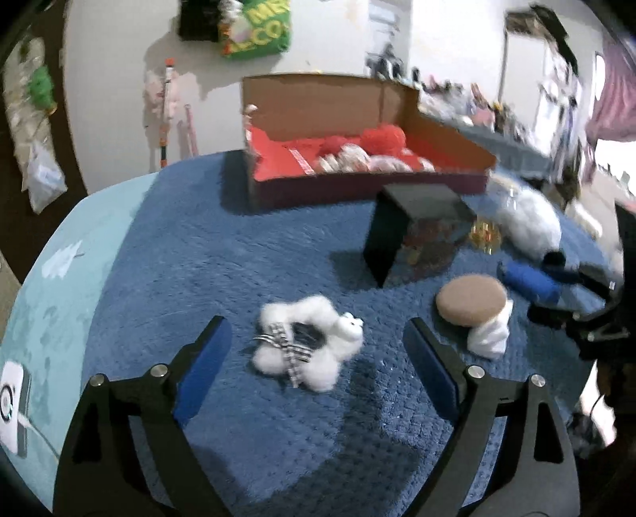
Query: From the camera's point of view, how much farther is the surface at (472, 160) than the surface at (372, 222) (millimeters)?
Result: 149 mm
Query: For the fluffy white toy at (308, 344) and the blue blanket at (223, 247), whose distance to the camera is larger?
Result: The blue blanket
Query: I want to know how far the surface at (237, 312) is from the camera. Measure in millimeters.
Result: 153 mm
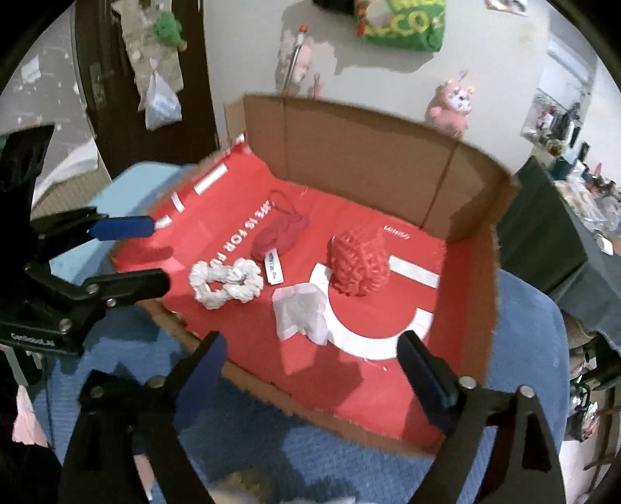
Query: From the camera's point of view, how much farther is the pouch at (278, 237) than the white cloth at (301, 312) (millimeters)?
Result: 31 mm
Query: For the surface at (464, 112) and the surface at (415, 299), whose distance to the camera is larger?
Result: The surface at (464, 112)
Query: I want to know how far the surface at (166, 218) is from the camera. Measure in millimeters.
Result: 246 mm
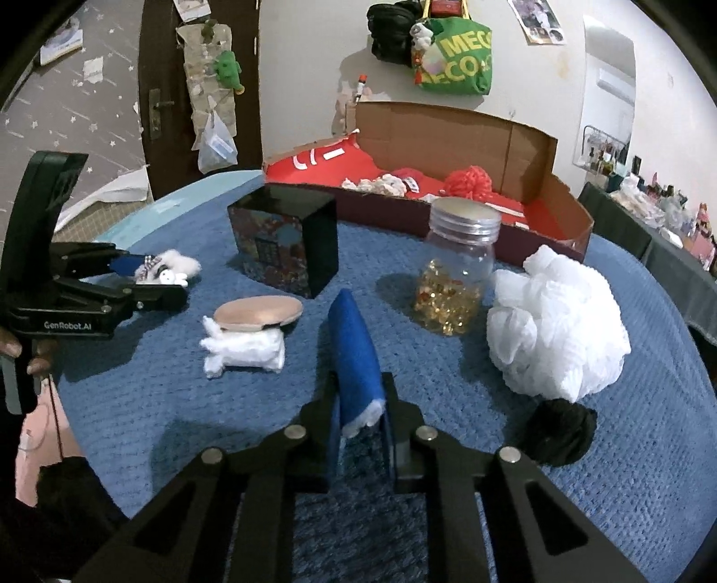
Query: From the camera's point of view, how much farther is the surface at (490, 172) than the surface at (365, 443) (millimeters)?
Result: 271 mm
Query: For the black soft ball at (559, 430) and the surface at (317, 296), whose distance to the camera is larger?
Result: The surface at (317, 296)
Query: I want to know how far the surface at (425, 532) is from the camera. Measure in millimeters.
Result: 81 mm
